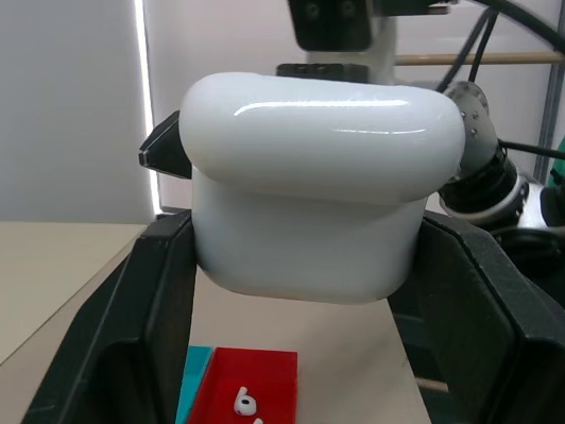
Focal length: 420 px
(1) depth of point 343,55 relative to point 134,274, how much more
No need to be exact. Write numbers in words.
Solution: one hundred thirteen millimetres
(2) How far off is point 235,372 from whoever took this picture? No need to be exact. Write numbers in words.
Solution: three hundred sixty-six millimetres
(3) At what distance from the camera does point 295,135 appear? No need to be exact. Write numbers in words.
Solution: seventy-four millimetres
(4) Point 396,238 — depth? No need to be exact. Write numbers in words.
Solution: eighty-nine millimetres
